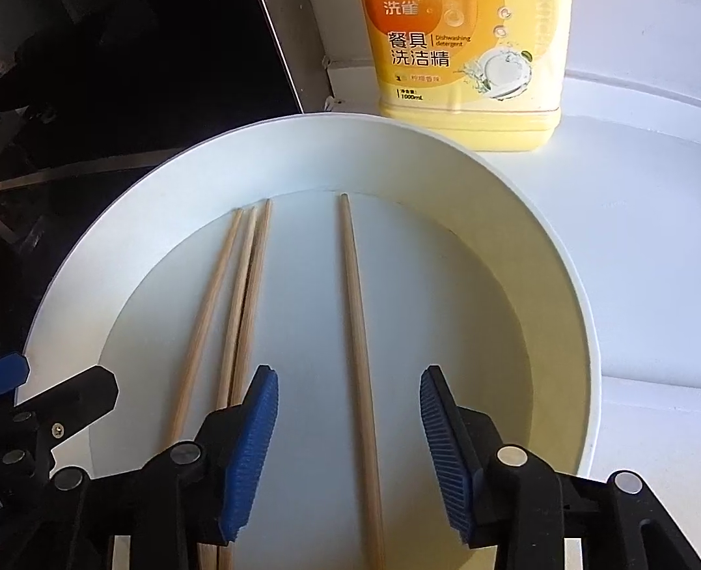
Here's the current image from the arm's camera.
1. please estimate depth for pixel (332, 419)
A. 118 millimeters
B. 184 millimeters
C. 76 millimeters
B.
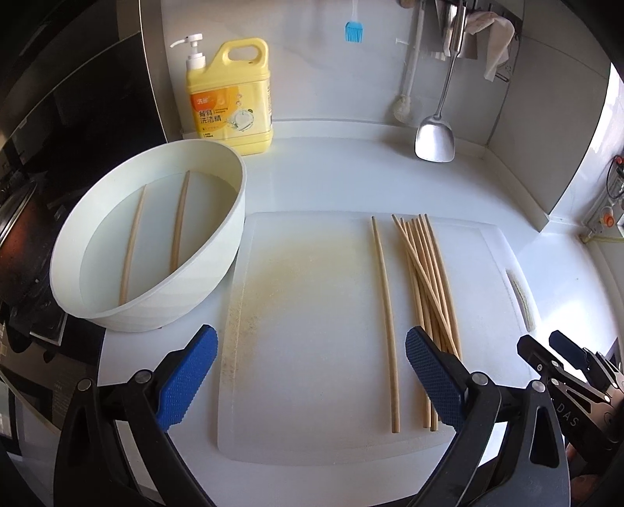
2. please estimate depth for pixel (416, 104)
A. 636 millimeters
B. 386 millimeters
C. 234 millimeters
B.
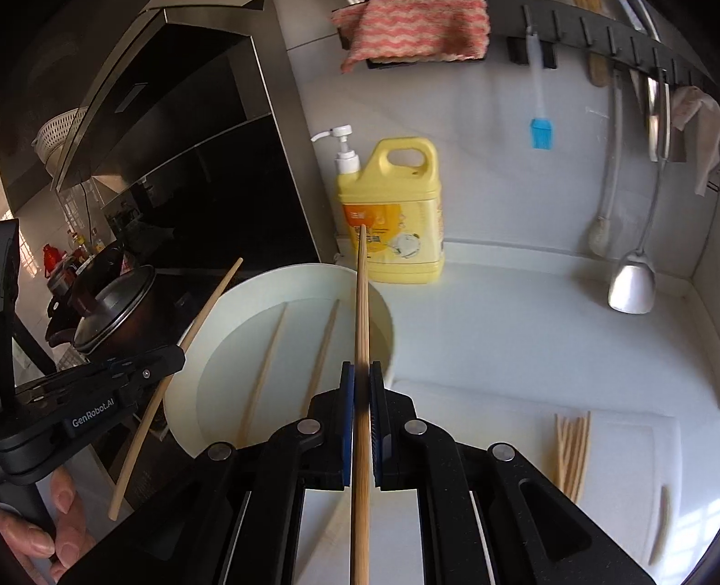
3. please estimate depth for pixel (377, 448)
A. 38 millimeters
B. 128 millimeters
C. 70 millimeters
C.
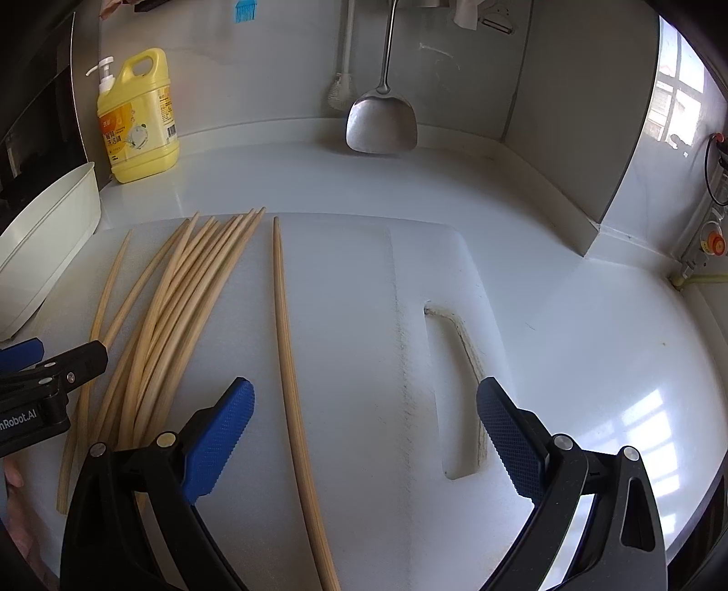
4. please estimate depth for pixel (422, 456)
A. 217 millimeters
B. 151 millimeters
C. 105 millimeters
C.
